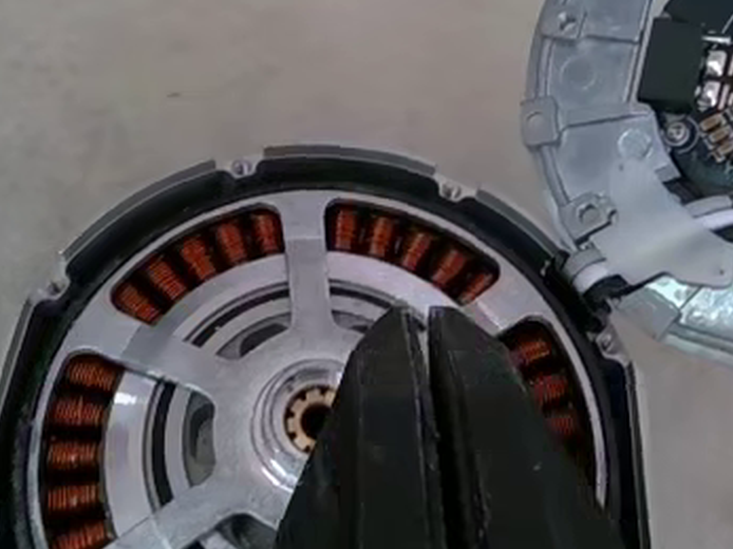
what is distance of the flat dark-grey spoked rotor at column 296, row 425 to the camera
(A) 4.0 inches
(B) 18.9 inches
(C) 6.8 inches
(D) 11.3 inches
A
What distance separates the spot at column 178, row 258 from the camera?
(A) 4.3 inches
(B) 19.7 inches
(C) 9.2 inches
A
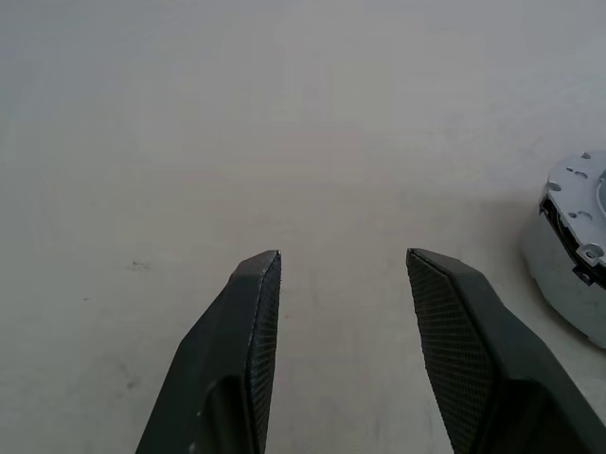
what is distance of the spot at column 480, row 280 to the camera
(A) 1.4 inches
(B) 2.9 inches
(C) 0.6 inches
B
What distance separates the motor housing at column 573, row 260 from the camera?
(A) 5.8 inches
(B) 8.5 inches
A
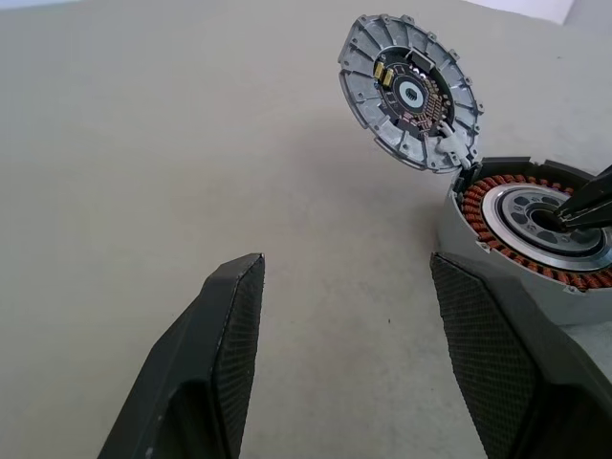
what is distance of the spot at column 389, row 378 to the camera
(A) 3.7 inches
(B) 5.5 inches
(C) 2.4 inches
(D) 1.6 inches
B
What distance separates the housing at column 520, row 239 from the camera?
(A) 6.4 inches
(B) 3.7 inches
A
